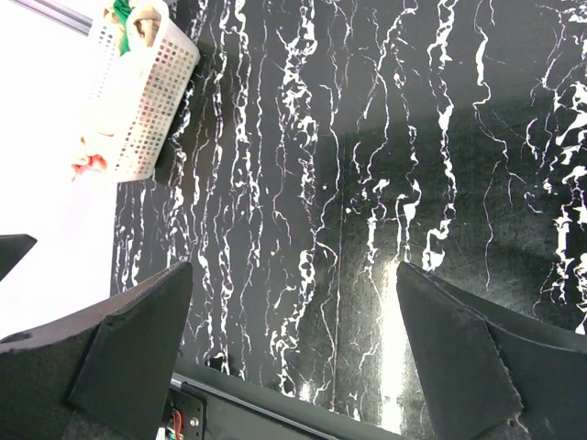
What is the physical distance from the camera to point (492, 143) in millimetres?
368

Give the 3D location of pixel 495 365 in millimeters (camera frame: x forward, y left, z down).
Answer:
(77, -43, 30)

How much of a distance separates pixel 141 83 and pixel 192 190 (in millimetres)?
193

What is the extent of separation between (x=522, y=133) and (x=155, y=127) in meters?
0.588

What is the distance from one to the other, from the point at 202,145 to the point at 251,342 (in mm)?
353

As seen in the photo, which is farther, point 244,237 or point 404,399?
point 244,237

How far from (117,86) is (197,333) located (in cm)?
52.6

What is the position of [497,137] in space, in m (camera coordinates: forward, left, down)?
(0.365, -0.205, -0.089)

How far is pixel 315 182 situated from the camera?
1.622 feet

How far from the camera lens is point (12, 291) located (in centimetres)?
71.0

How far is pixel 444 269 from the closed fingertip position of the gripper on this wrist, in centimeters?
28.9

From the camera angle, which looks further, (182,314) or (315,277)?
(315,277)

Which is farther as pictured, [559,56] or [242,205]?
[242,205]

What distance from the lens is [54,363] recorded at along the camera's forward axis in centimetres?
6.6

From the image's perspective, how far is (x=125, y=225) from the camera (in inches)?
30.95

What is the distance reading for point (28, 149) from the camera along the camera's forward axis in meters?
0.728

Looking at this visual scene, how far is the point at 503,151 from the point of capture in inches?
14.20

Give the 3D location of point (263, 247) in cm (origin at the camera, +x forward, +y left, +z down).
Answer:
(54.3, 5.0, 3.5)

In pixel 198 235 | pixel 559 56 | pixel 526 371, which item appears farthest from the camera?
pixel 198 235

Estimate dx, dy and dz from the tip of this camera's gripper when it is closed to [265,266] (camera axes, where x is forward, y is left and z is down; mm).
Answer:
(388, 45, 44)

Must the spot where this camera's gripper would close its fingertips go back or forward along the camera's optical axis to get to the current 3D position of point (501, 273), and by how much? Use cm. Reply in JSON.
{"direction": "forward", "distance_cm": 20.5}

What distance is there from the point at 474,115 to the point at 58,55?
844 mm

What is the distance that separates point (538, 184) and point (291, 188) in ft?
0.983

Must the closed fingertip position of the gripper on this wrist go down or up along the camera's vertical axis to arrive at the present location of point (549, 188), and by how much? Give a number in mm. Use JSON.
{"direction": "up", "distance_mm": 53}

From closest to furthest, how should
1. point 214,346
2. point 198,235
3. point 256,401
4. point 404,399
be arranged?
point 404,399 → point 256,401 → point 214,346 → point 198,235

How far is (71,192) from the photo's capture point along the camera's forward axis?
792 mm

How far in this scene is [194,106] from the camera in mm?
668
